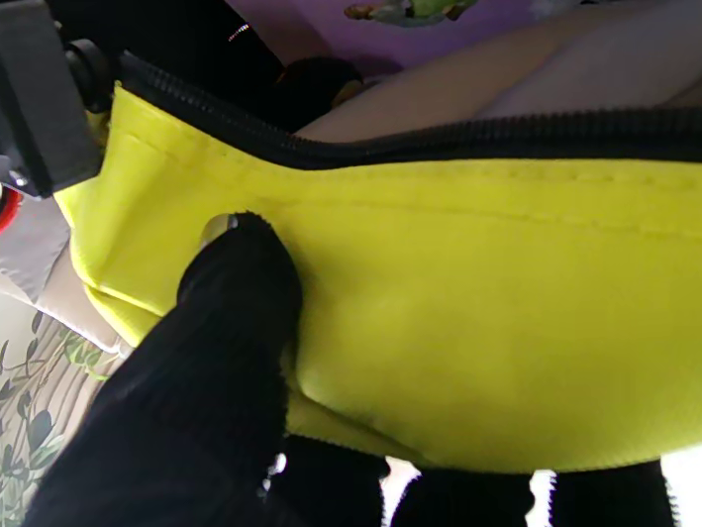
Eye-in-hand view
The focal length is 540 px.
<question>From this vantage point, how far off is the surface at 32,16 (cm)? Digits only.</question>
<answer>10.7</answer>
<question>How far does the surface at 67,327 lie from the point of view of this shot (cm)? Digits only.</question>
<answer>74.1</answer>
<question>In this picture, how far from the camera is the surface at 80,378 (cm)? Digits only.</question>
<answer>70.4</answer>
<question>which is deeper the surface at 95,334 or the surface at 45,97</question>
<answer>surface at 95,334</answer>
